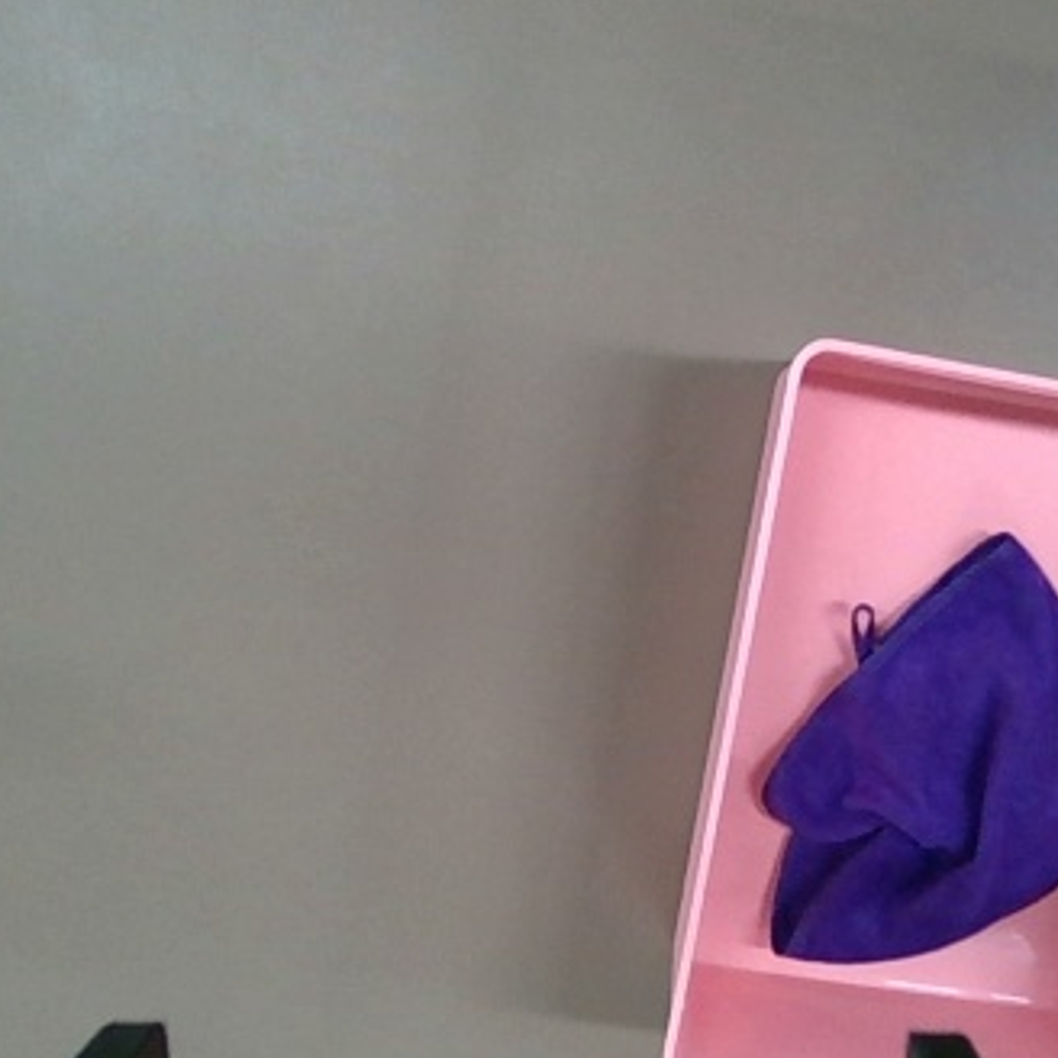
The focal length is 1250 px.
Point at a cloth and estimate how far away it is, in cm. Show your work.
Location: (949, 762)
Endpoints: (845, 681), (1025, 904)
Size in pixels = √((1025 − 845)² + (904 − 681)²) = 287 px
Actual size ≈ 13.8 cm
Distance = focal length × actual size ÷ size in pixels = 1250 × 13.8 ÷ 287 = 60.1 cm
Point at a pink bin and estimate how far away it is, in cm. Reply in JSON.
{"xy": [730, 698], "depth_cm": 51.6}
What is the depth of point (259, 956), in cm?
62.1
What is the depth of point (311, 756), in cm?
59.9
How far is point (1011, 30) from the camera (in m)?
0.54
